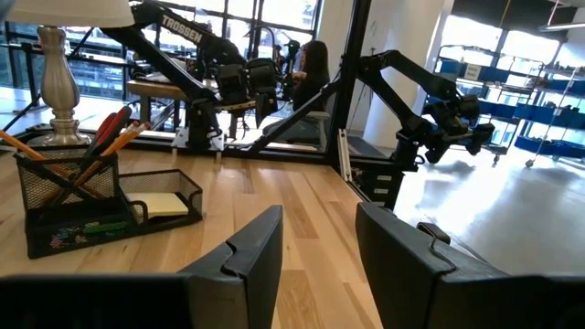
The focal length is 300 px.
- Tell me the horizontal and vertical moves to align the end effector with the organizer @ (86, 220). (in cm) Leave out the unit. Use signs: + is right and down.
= (-27.4, +13.5)
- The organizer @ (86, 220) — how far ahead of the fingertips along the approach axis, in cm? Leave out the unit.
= 22.7
